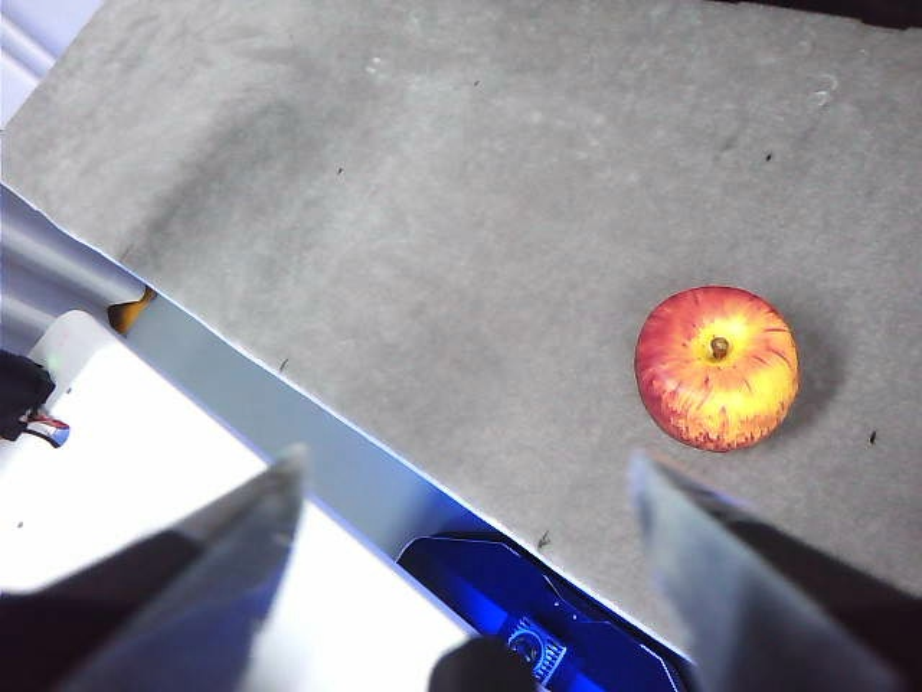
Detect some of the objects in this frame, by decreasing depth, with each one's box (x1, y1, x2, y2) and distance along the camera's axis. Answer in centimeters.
- orange object: [107, 285, 156, 334]; 179.0 cm
- red yellow apple: [635, 285, 798, 451]; 27.5 cm

